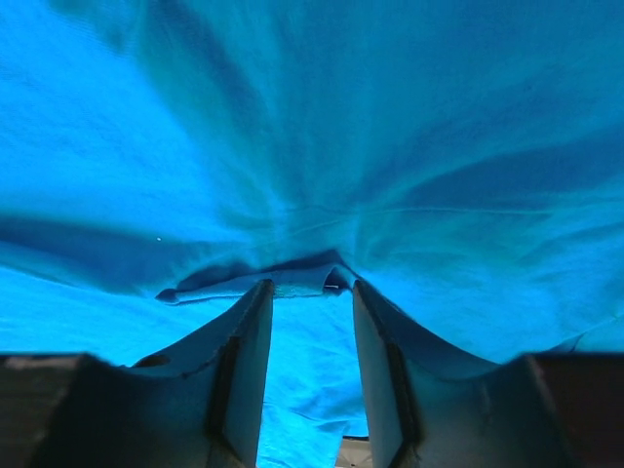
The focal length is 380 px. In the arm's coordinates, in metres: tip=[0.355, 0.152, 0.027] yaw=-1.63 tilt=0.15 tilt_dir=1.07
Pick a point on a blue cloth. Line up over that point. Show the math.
Blue cloth: at (425, 148)
Spot straight below the gripper: (312, 283)
Gap right in the picture: about 0.032 m
Gap up in the picture: about 0.061 m
Picture right, in the arm's axes = (cos(yaw), sin(yaw)) = (cos(-1.63), sin(-1.63)) = (-0.059, -0.998)
Picture up, in the arm's axes = (-sin(yaw), cos(yaw)) = (0.998, -0.059)
Move = gap right * picture right + gap up * picture up = 0.032 * (-0.059, -0.998) + 0.061 * (0.998, -0.059) = (0.059, -0.036) m
New position = tip + move = (0.355, 0.152) + (0.059, -0.036) = (0.414, 0.116) m
Distance to move = sqrt(0.059^2 + (-0.036)^2) = 0.069 m
Lined up before moving (within 0.02 m)? 0.069 >= 0.02, so no
